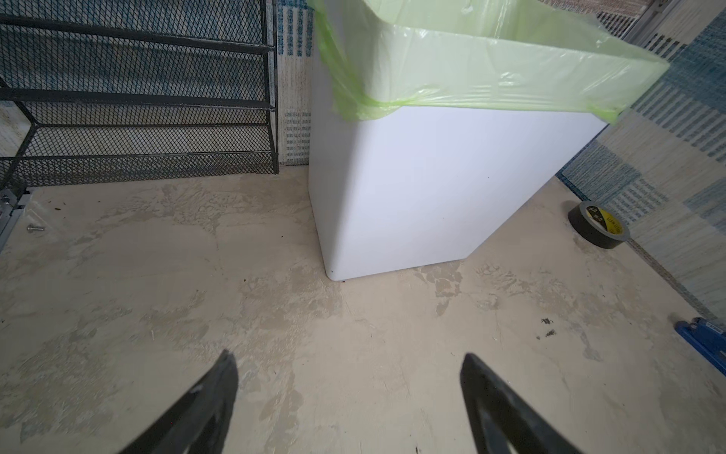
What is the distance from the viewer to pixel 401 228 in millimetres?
309

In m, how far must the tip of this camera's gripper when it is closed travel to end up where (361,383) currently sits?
0.263

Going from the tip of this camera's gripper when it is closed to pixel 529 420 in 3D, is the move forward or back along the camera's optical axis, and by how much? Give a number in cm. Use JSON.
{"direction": "back", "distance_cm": 3.1}

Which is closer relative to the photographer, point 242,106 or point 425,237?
point 425,237

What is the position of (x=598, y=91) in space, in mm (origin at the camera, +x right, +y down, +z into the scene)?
(213, -101, 216)

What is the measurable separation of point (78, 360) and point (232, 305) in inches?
6.28

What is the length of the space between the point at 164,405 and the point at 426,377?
30.4 centimetres

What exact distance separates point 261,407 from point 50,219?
39.9 cm

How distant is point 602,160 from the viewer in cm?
65.0

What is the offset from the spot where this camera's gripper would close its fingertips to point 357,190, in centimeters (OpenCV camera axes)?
(0.9, -7.6, 14.4)

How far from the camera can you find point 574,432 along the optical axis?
0.327 metres

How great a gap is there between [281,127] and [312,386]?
40.8cm

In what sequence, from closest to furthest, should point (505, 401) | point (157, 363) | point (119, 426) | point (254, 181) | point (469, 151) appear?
point (505, 401)
point (469, 151)
point (119, 426)
point (157, 363)
point (254, 181)

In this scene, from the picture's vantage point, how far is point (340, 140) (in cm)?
24.1

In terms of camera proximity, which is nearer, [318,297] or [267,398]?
[267,398]

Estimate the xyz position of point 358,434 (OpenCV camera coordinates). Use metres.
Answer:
(0.011, 0.225, 0.285)

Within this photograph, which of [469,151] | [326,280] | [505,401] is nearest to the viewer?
[505,401]

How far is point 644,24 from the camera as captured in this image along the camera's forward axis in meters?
0.542

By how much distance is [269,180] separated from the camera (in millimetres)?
493

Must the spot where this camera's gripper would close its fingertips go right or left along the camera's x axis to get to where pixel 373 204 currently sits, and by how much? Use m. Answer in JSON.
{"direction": "right", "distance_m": 0.026}

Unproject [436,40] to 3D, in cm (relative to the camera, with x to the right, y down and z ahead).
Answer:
(5.2, -9.9, 15.1)

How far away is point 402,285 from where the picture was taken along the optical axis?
0.407 meters

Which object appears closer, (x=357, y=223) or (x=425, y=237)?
(x=357, y=223)

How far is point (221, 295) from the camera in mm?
349

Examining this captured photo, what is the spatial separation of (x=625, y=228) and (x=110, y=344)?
93.2cm

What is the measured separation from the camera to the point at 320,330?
34.4cm

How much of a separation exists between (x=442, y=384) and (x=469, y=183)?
0.245m
